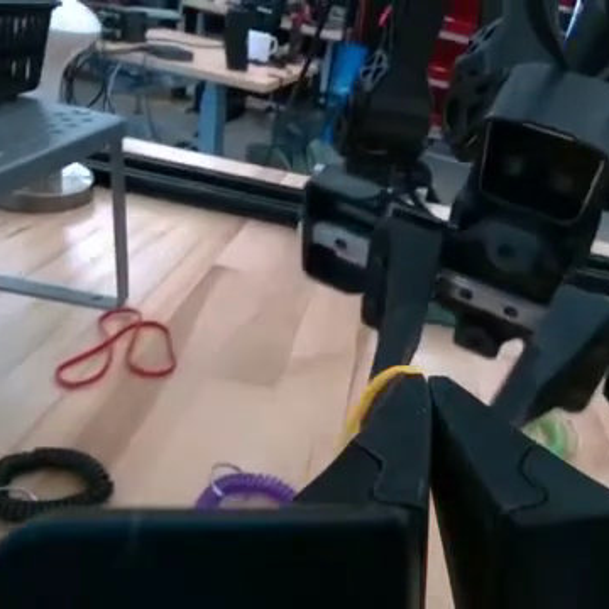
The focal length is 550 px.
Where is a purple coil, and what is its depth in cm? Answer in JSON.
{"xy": [235, 484], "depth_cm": 27.8}
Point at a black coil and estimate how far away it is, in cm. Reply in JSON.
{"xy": [10, 510], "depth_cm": 23.8}
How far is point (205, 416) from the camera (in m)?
0.32
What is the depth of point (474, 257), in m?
0.23
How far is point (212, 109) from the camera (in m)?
1.98
